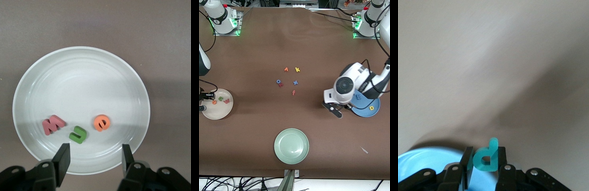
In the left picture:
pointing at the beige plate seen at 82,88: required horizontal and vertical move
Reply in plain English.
That's 2.6 cm to the left and 6.3 cm up.

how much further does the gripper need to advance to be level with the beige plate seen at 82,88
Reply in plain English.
7.9 cm along the approach axis.

